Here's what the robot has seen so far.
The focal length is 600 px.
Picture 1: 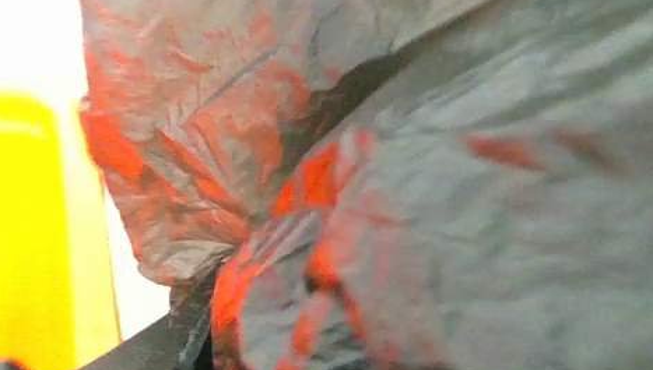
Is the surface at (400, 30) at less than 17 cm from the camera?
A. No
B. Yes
B
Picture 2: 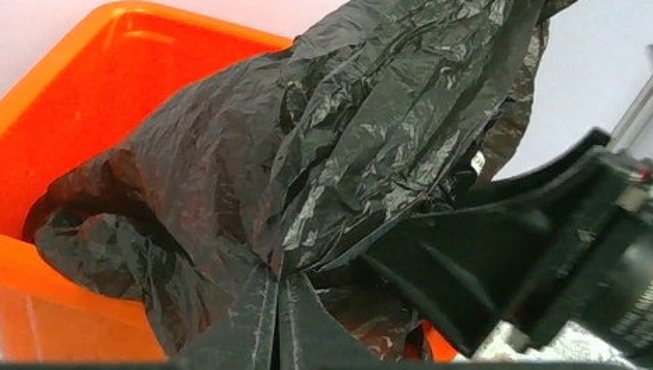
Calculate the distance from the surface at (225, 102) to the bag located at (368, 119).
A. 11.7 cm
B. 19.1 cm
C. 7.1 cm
C
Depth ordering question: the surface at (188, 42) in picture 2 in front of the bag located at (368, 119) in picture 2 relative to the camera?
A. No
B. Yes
A
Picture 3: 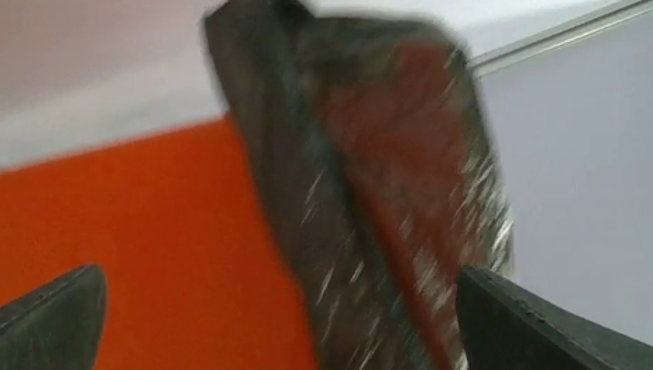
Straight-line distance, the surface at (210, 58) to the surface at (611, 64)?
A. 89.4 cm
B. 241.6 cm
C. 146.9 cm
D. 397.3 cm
A
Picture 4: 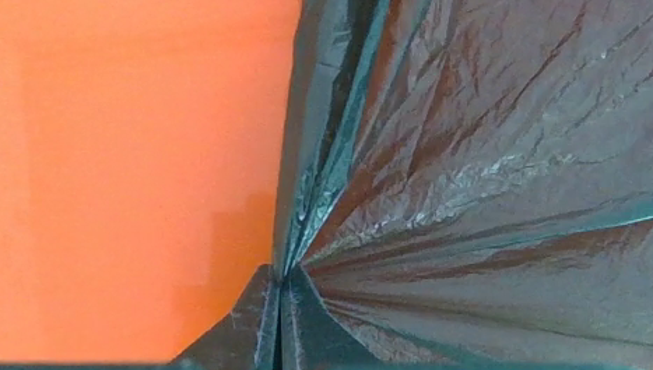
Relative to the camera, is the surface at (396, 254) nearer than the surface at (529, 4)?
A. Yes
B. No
A
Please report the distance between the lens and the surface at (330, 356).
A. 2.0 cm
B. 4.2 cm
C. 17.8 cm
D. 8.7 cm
D
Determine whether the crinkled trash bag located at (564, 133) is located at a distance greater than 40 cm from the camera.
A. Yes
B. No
B
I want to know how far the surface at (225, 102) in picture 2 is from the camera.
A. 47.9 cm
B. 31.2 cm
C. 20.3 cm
C
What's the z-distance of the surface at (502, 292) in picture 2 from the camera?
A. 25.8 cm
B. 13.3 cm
A
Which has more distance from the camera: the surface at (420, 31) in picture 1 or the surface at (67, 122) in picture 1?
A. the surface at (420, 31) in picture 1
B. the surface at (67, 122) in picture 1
B
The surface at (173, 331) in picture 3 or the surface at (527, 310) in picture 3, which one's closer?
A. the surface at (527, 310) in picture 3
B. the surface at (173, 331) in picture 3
A
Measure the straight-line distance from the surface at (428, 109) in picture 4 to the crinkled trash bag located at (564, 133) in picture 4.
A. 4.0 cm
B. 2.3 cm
A
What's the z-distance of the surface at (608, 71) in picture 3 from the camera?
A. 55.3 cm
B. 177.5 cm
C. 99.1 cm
C
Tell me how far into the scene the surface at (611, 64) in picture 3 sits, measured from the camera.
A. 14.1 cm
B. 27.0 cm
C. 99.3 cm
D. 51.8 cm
C
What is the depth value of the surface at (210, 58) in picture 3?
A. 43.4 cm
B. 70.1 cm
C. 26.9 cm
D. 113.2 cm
C
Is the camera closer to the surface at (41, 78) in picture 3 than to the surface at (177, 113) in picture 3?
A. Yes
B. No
A
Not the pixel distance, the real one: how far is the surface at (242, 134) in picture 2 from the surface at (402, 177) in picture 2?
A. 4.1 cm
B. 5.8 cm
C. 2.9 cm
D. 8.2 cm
B
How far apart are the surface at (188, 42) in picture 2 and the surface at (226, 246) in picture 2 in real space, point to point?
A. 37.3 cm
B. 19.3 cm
A
